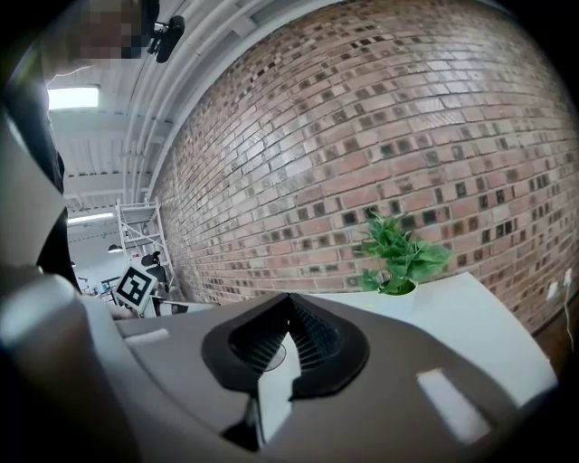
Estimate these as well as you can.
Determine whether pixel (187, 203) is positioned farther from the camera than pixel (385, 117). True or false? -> true
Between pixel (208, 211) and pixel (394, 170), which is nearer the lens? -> pixel (394, 170)
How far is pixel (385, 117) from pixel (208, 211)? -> ~106.7 cm
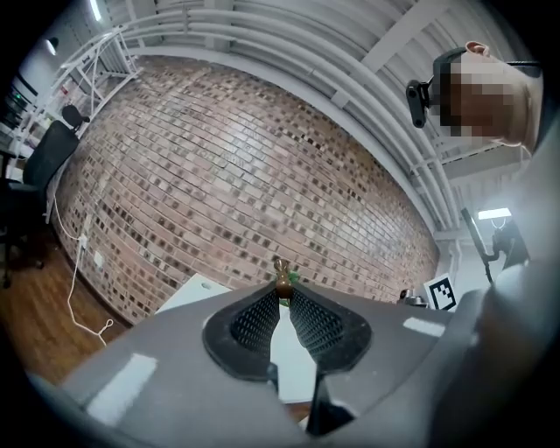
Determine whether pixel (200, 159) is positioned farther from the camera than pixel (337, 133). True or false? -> false
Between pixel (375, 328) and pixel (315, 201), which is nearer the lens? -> pixel (375, 328)
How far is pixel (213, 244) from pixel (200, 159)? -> ~53.4 cm
